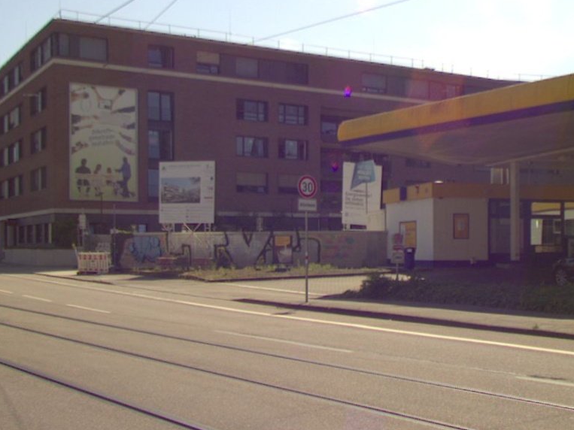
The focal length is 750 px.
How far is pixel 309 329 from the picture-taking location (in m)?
13.7

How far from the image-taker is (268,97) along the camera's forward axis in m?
62.6

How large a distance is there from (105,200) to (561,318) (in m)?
45.4

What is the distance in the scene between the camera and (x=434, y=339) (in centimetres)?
1232

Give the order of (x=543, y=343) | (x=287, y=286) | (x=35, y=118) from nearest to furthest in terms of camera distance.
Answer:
1. (x=543, y=343)
2. (x=287, y=286)
3. (x=35, y=118)

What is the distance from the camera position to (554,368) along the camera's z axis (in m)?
8.96

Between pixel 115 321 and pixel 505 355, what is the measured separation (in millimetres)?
8501

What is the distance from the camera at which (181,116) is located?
194 feet

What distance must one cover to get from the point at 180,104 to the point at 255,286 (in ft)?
108

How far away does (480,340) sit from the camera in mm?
12061

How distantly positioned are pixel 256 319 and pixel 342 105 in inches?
2013

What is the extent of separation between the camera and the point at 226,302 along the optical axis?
22702 millimetres

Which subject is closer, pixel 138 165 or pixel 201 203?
pixel 201 203

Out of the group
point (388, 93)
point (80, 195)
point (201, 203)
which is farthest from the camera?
point (388, 93)

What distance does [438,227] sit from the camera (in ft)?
102

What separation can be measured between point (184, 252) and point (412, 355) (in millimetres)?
29443

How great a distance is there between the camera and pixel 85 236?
5359 cm

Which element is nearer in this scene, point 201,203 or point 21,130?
point 201,203

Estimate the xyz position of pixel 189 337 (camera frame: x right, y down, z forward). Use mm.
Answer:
(-1614, 1989, 12570)

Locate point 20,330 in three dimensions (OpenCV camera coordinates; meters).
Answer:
(-4.82, 2.04, 13.71)

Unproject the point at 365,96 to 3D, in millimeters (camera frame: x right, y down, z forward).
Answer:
(7075, -10282, 67215)

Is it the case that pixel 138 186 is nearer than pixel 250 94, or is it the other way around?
pixel 138 186

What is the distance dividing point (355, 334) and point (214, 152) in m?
48.1
